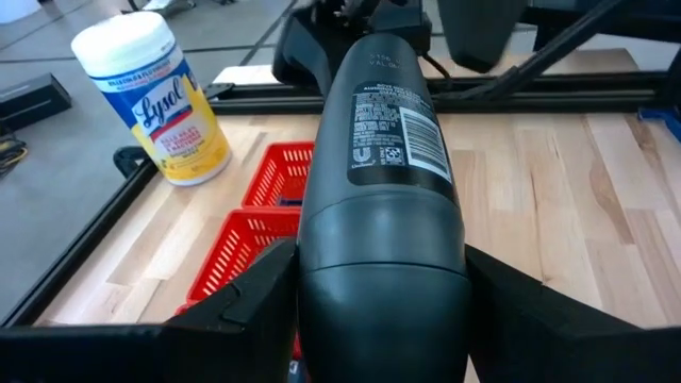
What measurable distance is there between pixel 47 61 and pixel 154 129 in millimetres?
3948

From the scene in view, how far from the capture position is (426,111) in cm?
10.2

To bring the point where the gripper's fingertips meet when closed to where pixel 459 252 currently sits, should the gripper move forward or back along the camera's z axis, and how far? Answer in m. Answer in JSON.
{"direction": "back", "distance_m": 0.028}

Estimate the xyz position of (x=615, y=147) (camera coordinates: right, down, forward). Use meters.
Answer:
(0.338, -0.059, 0.423)

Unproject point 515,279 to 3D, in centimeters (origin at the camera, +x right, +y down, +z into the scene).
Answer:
(3.9, 1.9, 7.8)

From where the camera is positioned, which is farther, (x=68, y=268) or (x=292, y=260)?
(x=68, y=268)

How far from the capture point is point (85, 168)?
2.081m

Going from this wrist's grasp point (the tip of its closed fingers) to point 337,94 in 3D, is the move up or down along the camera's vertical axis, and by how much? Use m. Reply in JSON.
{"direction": "up", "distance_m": 0.052}

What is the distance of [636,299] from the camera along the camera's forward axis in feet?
0.991

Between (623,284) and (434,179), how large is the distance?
1.106 ft

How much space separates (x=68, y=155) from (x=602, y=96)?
2757 millimetres

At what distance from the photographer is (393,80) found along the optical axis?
0.106 metres

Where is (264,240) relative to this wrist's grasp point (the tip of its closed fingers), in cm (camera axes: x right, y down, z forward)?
(-10.2, 3.5, 29.1)

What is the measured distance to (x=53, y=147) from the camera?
90.94 inches

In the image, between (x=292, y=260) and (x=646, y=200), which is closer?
(x=292, y=260)

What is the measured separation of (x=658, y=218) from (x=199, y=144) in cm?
54.3

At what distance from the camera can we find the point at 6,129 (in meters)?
2.601

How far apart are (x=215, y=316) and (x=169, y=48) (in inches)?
16.90

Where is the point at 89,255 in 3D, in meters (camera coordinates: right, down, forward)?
(-0.332, 0.080, 0.447)

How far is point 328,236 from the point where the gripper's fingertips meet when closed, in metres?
0.034

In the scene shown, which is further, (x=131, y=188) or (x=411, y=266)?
(x=131, y=188)

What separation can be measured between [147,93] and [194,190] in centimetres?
15.3

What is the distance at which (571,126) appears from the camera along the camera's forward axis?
46.1 cm

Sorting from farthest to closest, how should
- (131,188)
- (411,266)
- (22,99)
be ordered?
(22,99) > (131,188) > (411,266)

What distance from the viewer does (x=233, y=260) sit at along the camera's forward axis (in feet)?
1.222

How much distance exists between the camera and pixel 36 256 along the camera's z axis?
1.623 metres

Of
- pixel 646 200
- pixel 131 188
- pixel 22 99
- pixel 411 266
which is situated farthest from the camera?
pixel 22 99
